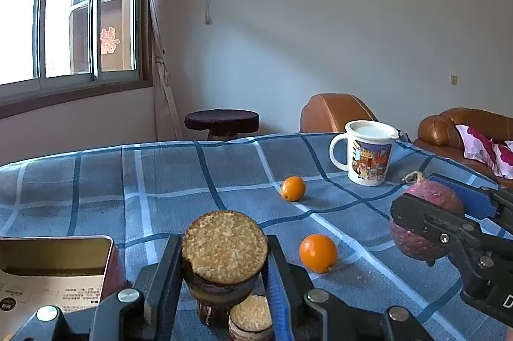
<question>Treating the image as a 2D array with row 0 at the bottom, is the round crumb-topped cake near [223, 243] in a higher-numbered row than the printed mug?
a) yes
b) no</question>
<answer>b)</answer>
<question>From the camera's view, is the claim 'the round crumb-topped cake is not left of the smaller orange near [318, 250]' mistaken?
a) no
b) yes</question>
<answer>b)</answer>
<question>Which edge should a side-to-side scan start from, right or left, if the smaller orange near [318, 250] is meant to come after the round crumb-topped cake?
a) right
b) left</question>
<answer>b)</answer>
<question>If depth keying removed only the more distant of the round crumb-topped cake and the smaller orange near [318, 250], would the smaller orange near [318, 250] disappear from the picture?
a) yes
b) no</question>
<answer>a)</answer>
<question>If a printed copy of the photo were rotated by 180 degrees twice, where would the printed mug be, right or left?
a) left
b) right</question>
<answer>b)</answer>
